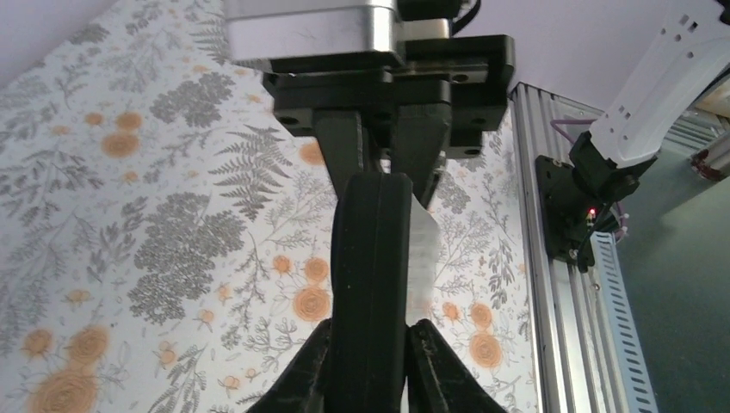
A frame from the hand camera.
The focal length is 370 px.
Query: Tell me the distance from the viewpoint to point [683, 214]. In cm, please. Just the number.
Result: 64.9
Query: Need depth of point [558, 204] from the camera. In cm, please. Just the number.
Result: 55.8
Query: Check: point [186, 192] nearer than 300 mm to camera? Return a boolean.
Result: False
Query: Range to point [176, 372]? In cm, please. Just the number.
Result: 33.4
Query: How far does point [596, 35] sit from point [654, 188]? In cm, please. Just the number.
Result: 29.8
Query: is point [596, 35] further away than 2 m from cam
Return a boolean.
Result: False
